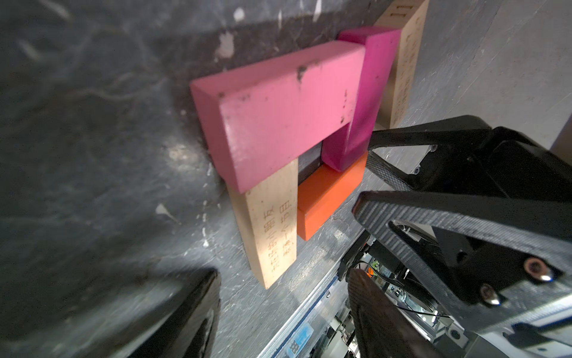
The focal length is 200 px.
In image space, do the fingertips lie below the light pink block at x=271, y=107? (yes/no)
yes
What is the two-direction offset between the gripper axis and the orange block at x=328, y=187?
2.3 cm to the right / 3.3 cm up
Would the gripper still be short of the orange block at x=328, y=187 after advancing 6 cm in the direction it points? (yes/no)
no
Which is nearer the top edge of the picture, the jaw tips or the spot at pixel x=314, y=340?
the jaw tips
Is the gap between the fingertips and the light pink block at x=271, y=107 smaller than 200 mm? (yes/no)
yes
